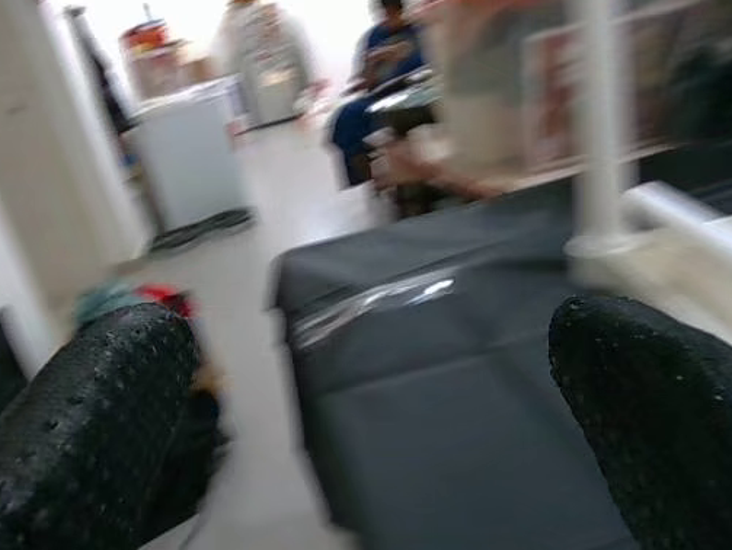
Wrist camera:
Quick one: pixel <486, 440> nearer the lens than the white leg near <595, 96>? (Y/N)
Y
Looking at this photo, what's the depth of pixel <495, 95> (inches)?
33.2 inches
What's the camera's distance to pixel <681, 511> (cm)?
6.9 centimeters
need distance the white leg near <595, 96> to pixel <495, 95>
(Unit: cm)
37.0 centimeters
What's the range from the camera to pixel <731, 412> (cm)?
6.6 centimeters
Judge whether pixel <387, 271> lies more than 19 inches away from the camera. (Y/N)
Y
